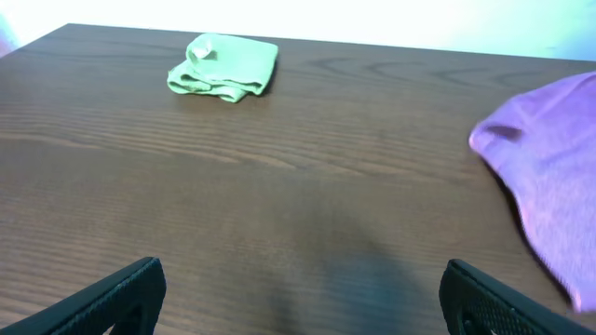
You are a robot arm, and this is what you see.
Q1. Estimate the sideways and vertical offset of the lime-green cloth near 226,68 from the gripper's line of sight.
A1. left: 10.4 cm and up: 1.1 cm

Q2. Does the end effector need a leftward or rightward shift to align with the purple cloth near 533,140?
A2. right

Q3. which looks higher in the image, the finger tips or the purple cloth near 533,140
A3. the purple cloth near 533,140

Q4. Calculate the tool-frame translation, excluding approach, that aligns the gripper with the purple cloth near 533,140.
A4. right: 26.3 cm and down: 4.8 cm

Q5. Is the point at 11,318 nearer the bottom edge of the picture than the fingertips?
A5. yes

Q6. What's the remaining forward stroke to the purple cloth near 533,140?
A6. approximately 24.7 cm

